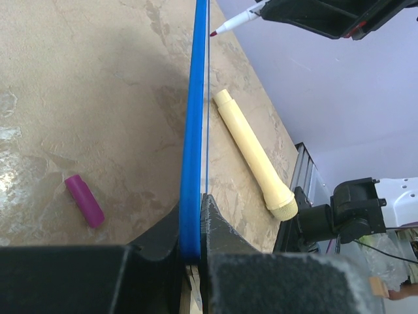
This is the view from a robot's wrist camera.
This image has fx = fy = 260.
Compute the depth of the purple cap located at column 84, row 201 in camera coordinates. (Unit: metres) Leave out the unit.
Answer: 0.189
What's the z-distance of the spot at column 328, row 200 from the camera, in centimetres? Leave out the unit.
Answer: 71.7
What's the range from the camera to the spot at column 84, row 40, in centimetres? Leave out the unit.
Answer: 24.9
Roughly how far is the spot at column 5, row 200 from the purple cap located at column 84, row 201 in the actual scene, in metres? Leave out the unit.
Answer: 0.046
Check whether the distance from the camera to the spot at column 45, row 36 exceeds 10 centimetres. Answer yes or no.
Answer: Yes
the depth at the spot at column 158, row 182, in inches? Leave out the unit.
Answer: 10.3
